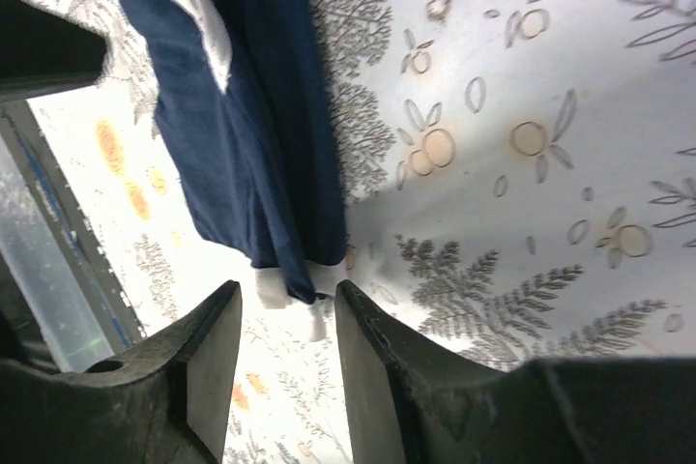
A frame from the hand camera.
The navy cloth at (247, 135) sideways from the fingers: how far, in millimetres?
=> left by 13 millimetres
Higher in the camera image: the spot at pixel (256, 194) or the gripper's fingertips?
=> the spot at pixel (256, 194)
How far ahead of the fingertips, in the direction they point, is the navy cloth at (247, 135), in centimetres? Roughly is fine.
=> 3 centimetres
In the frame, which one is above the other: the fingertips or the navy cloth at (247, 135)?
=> the navy cloth at (247, 135)
